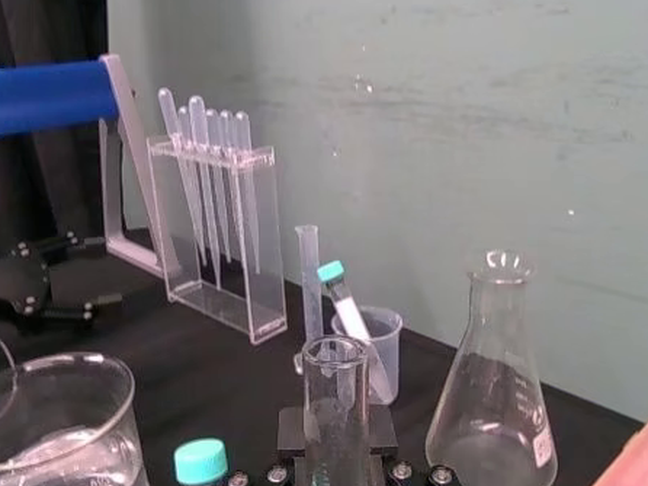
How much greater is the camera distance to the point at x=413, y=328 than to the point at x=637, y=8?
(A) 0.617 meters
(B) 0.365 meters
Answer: B
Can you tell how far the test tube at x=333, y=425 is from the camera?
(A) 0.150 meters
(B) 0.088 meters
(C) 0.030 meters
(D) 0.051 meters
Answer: A
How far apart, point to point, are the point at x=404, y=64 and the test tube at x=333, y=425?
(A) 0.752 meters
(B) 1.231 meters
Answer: A
